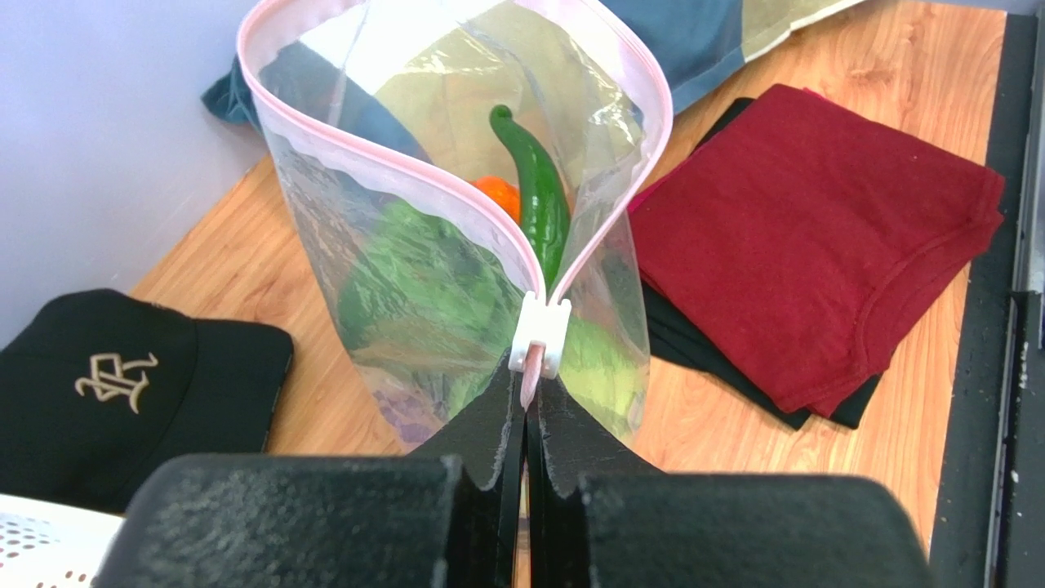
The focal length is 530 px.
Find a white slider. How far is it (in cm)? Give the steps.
Location: (541, 334)
Endpoints: (511, 345), (561, 357)
Span in pixels = sqrt((561 - 511)^2 + (357 - 345)^2) = 51 px
Actual span ≈ 1.2 cm
Depth = focal length * actual span / span in pixels = 530 * 1.2 / 51 = 12.5 cm
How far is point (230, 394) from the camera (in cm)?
41.8
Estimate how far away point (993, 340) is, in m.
0.407
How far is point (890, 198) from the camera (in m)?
0.432
